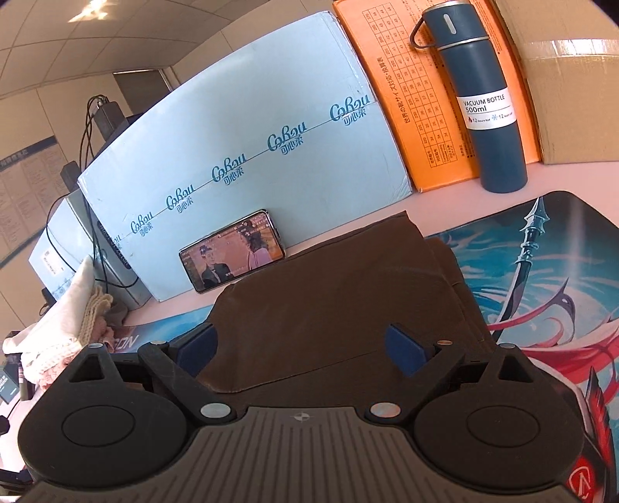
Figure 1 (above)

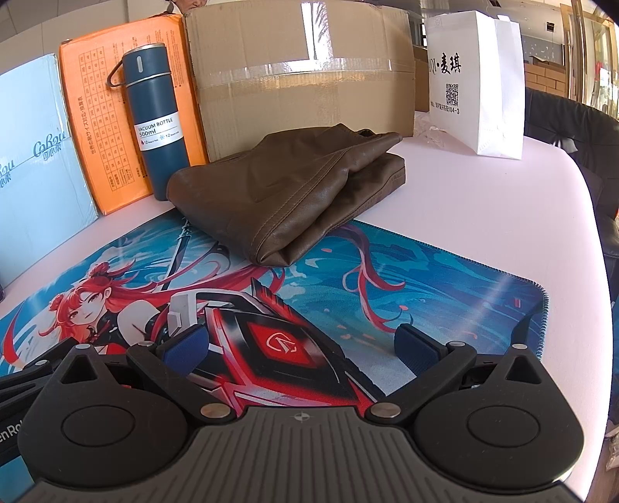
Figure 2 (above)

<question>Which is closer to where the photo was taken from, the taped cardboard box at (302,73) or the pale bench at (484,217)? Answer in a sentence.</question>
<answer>When the taped cardboard box at (302,73) and the pale bench at (484,217) are compared by distance to the camera, the closer is the pale bench.</answer>
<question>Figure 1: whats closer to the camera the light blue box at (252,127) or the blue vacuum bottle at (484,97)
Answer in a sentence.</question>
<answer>Between the light blue box at (252,127) and the blue vacuum bottle at (484,97), the one that comes first in depth is the blue vacuum bottle.</answer>
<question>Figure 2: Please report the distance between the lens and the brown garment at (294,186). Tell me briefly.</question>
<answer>The brown garment at (294,186) sits 22.4 centimeters from the camera.</answer>
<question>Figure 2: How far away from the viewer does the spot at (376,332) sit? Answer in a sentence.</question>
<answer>The range from the camera to the spot at (376,332) is 15.7 centimeters.</answer>
